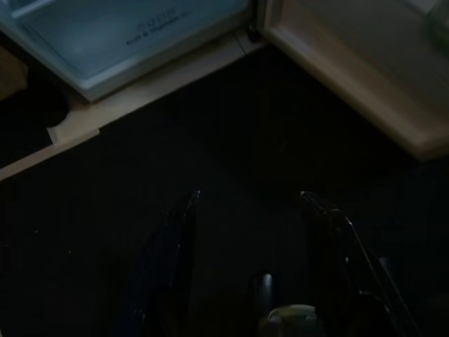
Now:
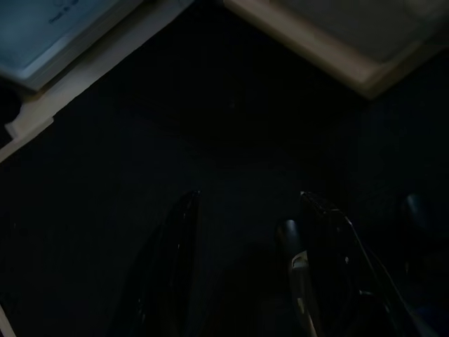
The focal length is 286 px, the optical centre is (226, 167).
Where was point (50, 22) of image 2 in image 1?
[124, 41]
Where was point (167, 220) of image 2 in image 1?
on the gripper
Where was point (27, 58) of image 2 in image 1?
[92, 70]
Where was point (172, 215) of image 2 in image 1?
on the gripper
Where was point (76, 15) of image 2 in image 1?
[150, 39]
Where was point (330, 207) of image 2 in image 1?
on the gripper
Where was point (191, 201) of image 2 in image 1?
on the gripper
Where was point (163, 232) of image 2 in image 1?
on the gripper
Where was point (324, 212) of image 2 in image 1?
on the gripper
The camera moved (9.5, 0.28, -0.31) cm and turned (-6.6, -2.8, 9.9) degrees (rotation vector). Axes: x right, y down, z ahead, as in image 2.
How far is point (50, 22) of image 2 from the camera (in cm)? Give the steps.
In image 1: (124, 41)
Lens distortion: small
Corrected for the turn = (124, 41) rotated by (6.6, 2.8, -9.9) degrees = (111, 22)
Parallax in x = 111 - 50 = 61 px
Pixels from centre = 111 - 226 = -115 px
Depth = (focal length * move right - pixels from centre * move ahead) / parallax = (286 * 9.5 - (-115) * (-0.31)) / 61 = (2717 - 35.65) / 61 = 2681.35 / 61 = 44.0 cm
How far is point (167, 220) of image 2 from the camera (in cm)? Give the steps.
In image 1: it moves with the camera, so can't triangulate
Estimated depth ~ 8.6 cm
